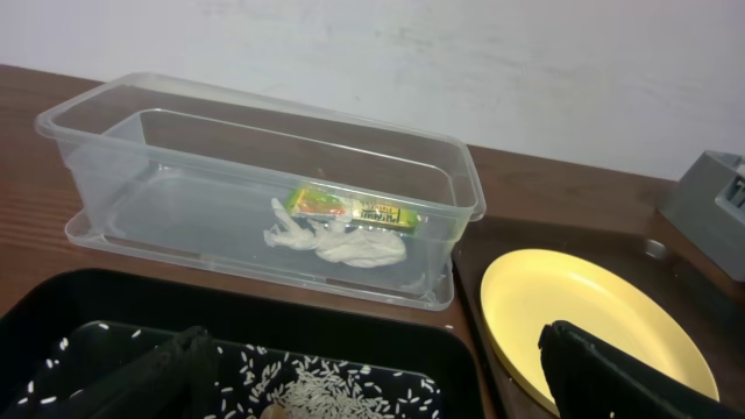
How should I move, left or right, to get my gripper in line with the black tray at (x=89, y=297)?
For the black tray at (x=89, y=297), it's left.
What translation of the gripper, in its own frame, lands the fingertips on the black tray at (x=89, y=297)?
The gripper should go 18.1 cm to the left, 8.1 cm down and 11.7 cm forward.
